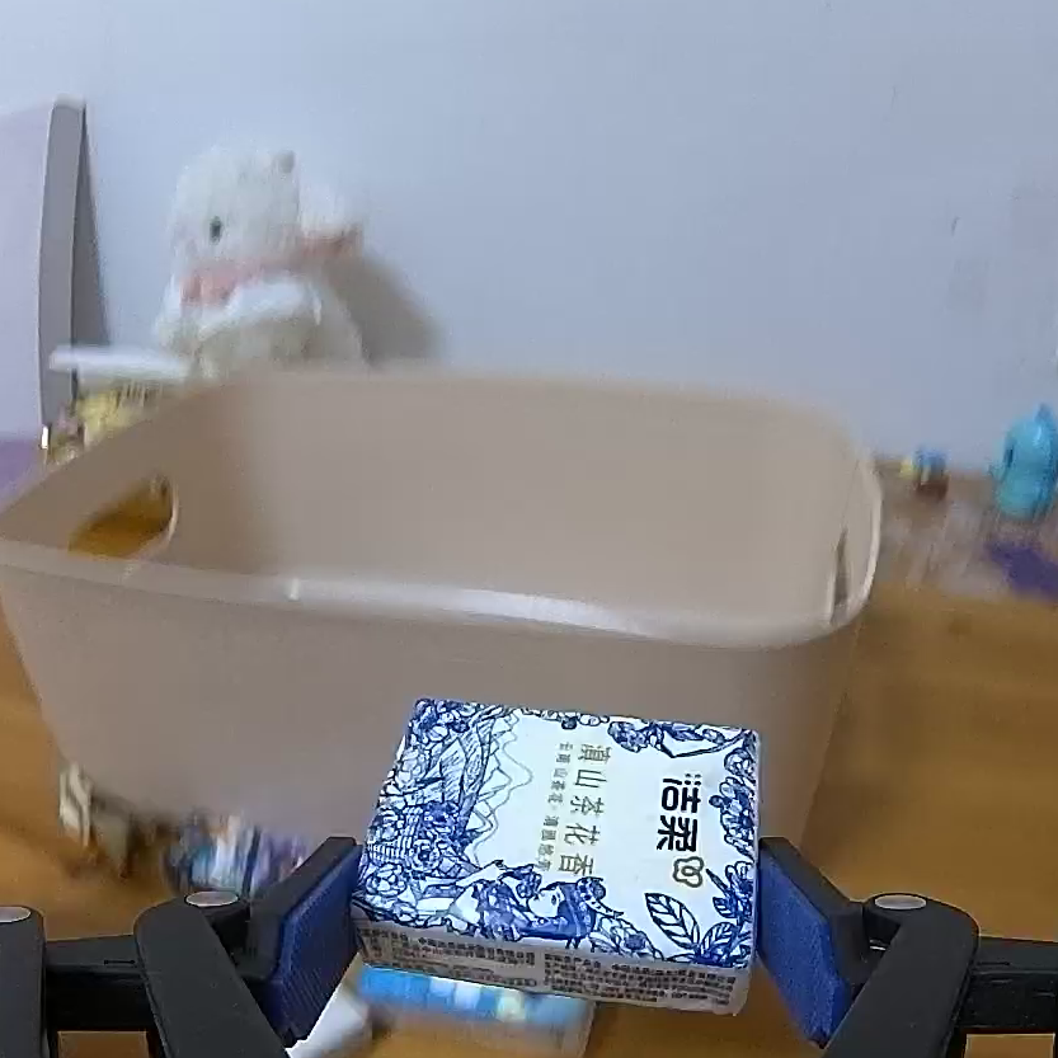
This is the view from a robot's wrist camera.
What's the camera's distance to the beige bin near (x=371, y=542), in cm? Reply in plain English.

45.8 cm.

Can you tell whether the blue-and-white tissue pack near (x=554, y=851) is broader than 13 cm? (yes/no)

no

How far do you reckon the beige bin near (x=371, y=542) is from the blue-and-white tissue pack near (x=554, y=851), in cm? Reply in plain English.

~34.7 cm

